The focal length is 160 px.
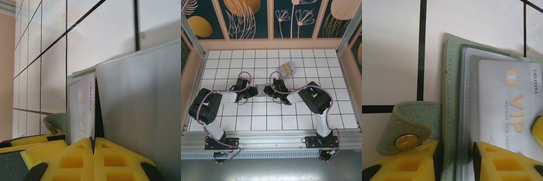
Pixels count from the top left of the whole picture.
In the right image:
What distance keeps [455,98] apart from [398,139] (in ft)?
0.131

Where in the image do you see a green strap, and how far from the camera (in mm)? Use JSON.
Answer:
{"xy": [407, 126], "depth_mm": 79}

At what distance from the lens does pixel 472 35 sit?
0.112 metres

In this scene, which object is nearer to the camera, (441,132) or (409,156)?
(409,156)

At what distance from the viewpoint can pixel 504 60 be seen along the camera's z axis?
0.116m

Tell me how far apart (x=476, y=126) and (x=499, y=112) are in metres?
0.019

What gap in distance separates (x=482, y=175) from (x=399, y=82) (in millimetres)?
62

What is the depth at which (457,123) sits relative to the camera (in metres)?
0.096

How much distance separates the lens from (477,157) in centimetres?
7.8

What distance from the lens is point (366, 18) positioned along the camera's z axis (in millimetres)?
77

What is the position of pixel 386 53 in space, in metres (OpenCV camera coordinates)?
(-0.034, -0.019, 0.082)

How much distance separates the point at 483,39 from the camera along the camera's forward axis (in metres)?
0.117

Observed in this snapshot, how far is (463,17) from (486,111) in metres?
0.067

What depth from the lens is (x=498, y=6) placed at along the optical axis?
127 mm

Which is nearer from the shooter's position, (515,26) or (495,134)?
(495,134)

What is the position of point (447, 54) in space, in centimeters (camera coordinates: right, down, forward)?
(-0.3, -2.3, 10.1)

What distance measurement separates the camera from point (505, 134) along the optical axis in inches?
4.05

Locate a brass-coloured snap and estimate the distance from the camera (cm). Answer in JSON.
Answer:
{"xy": [405, 141], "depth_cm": 7.9}

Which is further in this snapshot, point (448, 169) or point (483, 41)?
point (483, 41)
